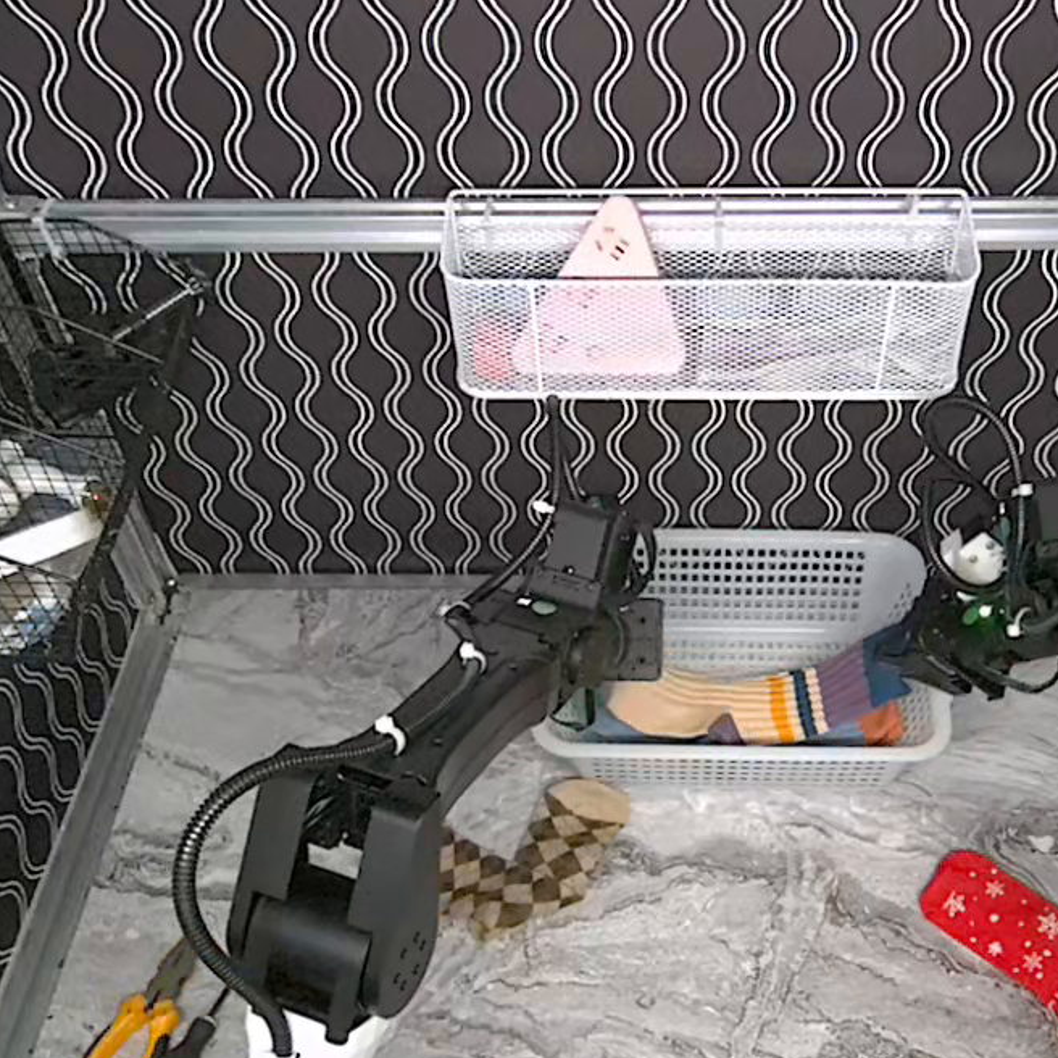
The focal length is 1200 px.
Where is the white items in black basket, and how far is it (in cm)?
(12, 576), 74.4 cm
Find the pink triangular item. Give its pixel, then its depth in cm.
(610, 312), 87.8 cm
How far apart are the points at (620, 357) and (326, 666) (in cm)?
45.4
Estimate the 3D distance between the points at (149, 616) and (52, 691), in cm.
20.0
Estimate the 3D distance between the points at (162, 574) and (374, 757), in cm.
72.8
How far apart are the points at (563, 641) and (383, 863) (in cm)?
22.3
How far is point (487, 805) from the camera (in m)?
1.06
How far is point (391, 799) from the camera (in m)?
0.60
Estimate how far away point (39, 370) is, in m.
0.95
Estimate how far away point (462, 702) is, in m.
0.68
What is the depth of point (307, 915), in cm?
60.9
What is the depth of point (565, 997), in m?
0.95
